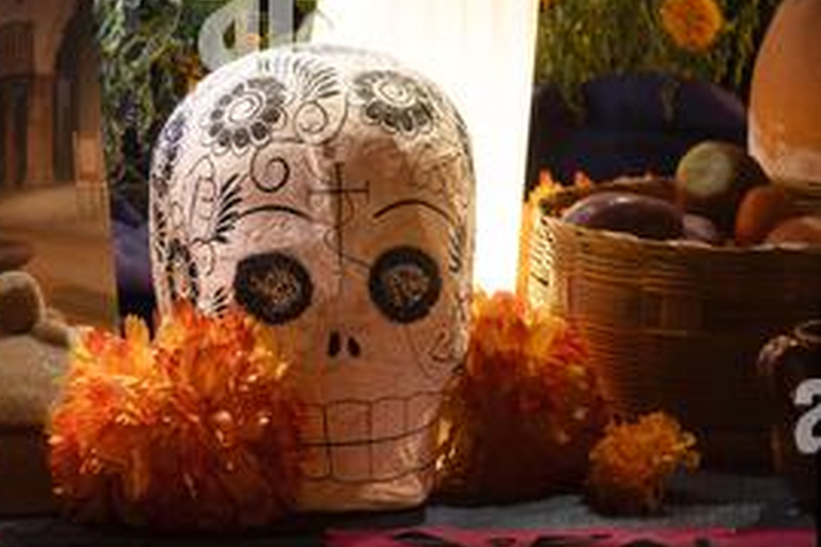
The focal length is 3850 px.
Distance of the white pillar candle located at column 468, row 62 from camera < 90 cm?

Nope

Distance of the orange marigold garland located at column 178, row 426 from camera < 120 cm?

Nope

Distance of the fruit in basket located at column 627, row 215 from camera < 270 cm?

Yep

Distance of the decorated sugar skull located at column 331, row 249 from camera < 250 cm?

Yep

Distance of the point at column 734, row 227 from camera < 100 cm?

Nope

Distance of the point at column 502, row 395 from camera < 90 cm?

Nope

